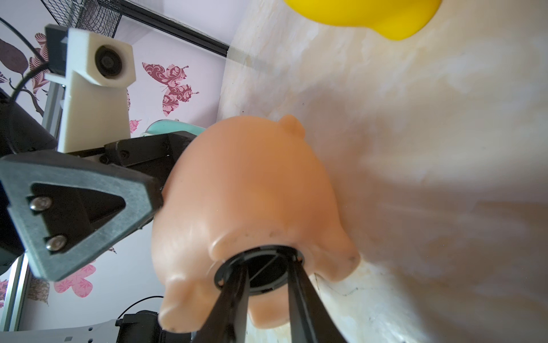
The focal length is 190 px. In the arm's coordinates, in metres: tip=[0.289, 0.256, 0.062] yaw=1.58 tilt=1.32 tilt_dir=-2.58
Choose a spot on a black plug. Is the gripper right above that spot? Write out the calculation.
Black plug: pixel (263, 267)
Where the gripper would land: (268, 274)
Offset right in the picture ≈ 0.006 m (as if seen from straight overhead; perspective puts the point's pixel left of the landing spot)
Offset up in the picture ≈ 0.002 m
Picture right, in the arm's axes = (cos(yaw), sin(yaw)) = (cos(1.58), sin(1.58)) = (-0.009, 1.000)
Picture up, in the arm's axes = (-sin(yaw), cos(yaw)) = (-1.000, -0.009)
Move = offset right * picture right + offset up * picture up = 0.006 * (-0.009, 1.000) + 0.002 * (-1.000, -0.009) = (-0.002, 0.006) m
Goal = tip + move = (0.289, 0.256) + (-0.002, 0.006) = (0.287, 0.262) m
Distance to move = sqrt((-0.002)^2 + 0.006^2) = 0.006 m
Lined up (within 0.02 m)? 0.006 < 0.02, so yes
